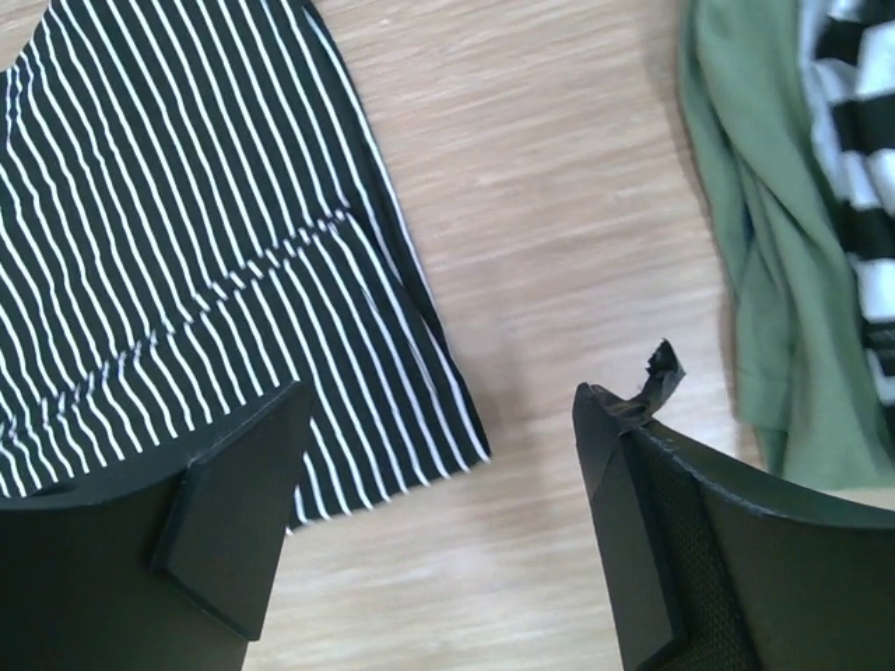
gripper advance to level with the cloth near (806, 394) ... 1.0 inches.
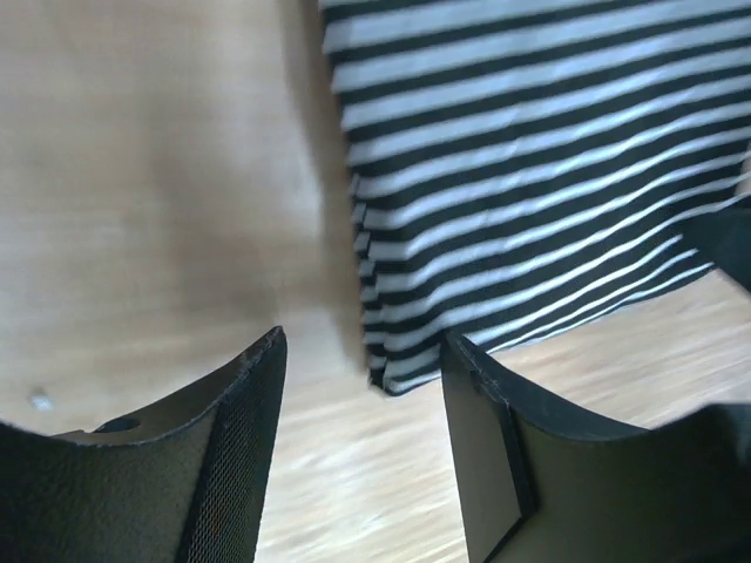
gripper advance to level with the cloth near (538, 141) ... 2.1 inches.
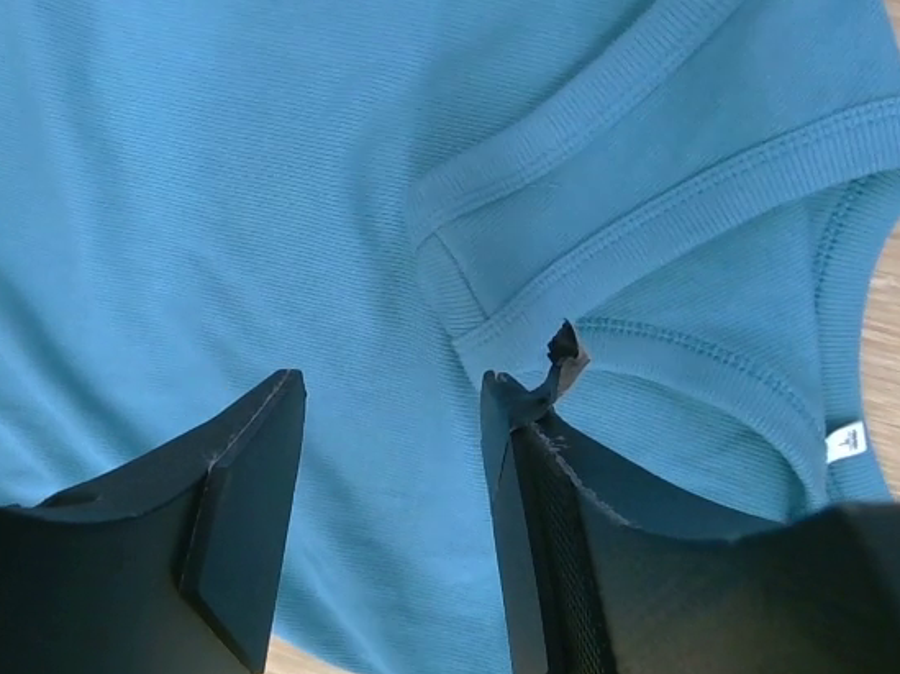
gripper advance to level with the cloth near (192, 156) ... 4.5 inches.
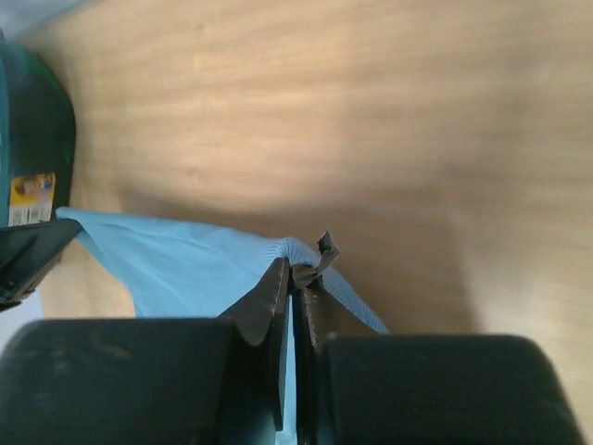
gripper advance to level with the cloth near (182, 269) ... 2.7 inches.
